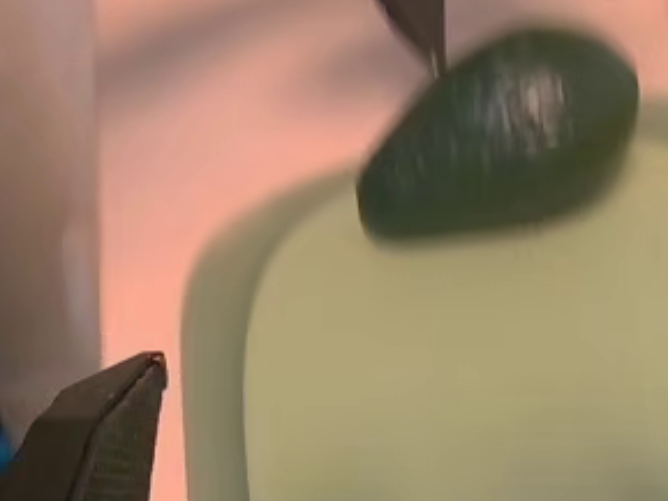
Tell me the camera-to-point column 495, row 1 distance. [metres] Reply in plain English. The camera is 0.464 m from point column 495, row 1.
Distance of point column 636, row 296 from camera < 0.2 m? no
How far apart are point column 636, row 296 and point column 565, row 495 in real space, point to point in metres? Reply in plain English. 0.075 m
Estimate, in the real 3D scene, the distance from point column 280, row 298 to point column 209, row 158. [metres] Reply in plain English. approx 0.114 m
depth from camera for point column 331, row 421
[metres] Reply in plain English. Roughly 0.253 m from the viewpoint.
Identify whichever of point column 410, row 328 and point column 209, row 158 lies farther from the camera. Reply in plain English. Point column 209, row 158 is deeper.
